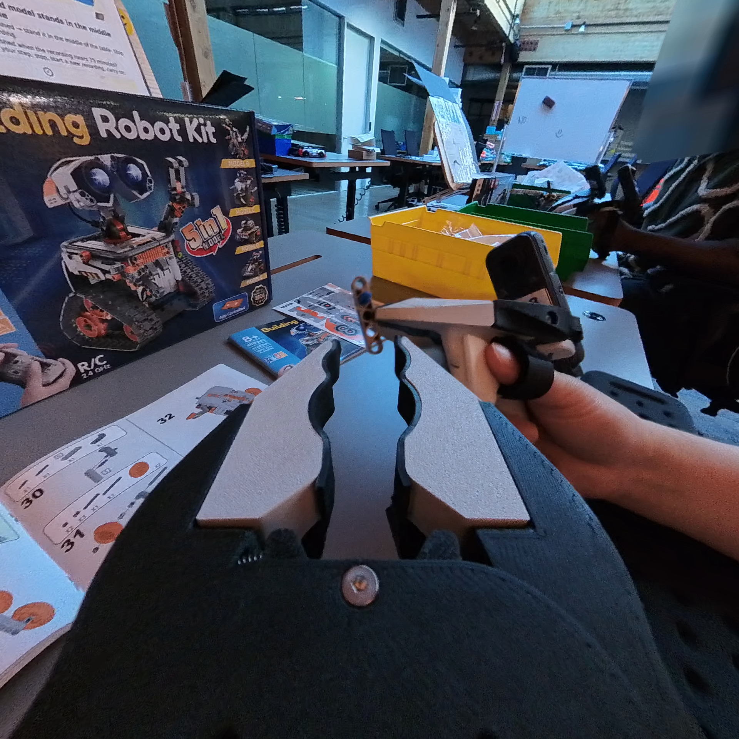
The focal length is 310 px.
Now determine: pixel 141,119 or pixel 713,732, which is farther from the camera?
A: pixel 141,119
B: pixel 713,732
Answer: A
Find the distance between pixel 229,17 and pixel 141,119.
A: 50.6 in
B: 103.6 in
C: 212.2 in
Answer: C
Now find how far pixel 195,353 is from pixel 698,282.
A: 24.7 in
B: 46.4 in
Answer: B
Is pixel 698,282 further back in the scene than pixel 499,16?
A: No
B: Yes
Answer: A
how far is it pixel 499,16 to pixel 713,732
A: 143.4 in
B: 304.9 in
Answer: B
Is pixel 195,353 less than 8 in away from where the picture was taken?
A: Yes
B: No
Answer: B
